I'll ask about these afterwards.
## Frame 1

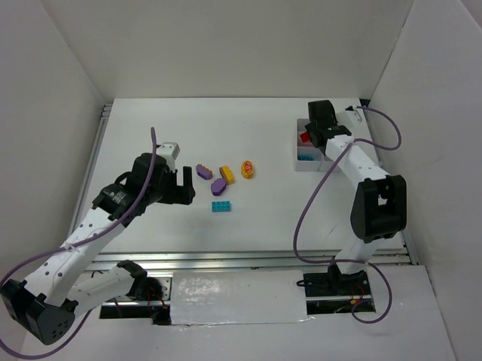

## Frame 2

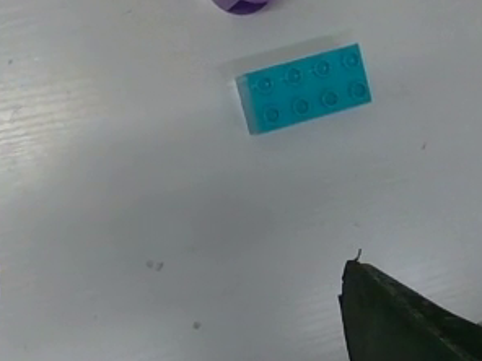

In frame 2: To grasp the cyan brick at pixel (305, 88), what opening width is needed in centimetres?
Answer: 3.0 centimetres
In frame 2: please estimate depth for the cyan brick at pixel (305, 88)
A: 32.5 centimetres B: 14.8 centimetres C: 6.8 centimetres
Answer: A: 32.5 centimetres
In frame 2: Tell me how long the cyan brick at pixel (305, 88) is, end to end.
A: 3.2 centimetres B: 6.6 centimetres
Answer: B: 6.6 centimetres
